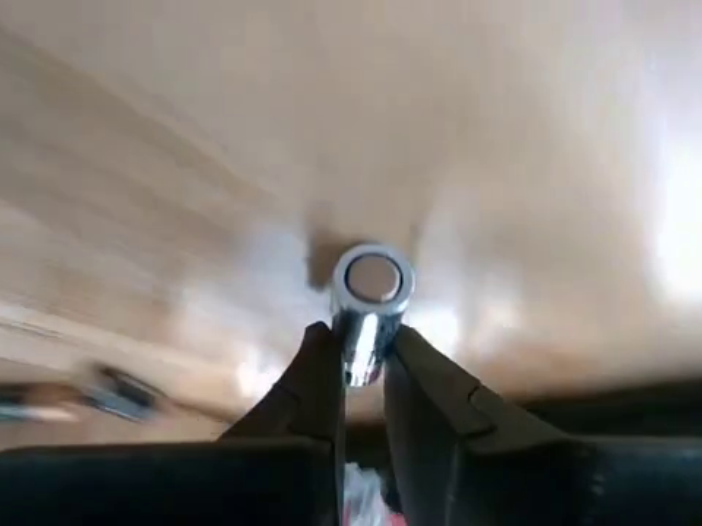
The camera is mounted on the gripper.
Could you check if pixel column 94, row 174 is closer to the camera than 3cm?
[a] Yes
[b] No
[b]
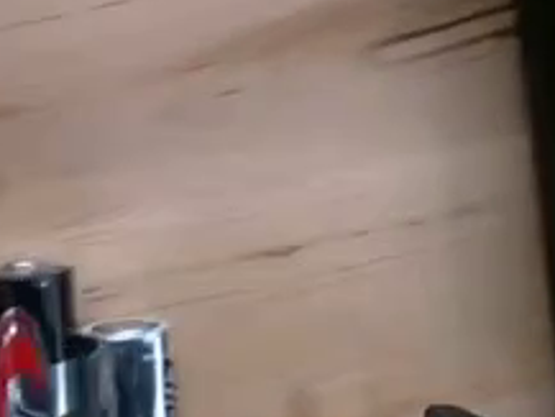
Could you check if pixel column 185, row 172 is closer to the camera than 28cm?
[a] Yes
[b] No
[a]
